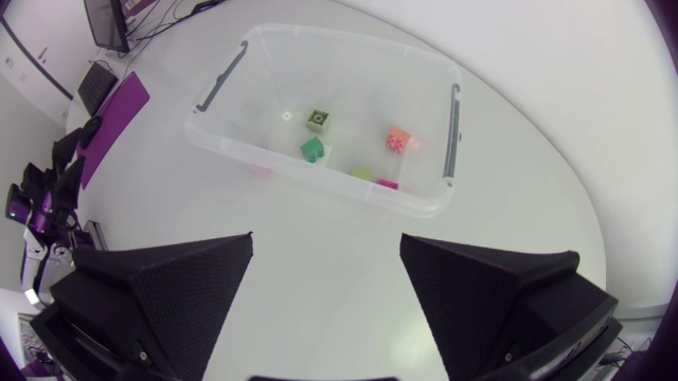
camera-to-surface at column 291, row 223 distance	36.3 cm
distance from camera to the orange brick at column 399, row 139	36.6 cm
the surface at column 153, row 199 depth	38.9 cm
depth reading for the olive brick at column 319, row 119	40.5 cm
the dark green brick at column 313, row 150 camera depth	36.9 cm
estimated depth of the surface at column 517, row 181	36.1 cm
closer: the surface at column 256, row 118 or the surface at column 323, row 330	the surface at column 323, row 330
